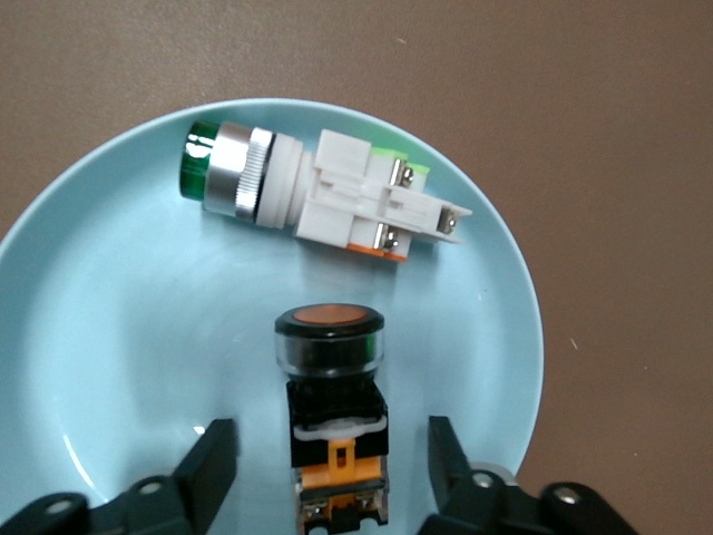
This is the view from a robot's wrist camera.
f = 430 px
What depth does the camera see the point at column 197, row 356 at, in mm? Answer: 149
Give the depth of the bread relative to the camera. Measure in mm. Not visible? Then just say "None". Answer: None
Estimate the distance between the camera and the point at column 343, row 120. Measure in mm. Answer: 134
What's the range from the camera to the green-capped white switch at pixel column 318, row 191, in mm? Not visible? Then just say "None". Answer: 119
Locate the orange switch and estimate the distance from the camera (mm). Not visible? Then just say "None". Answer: column 331, row 416, 125 millimetres
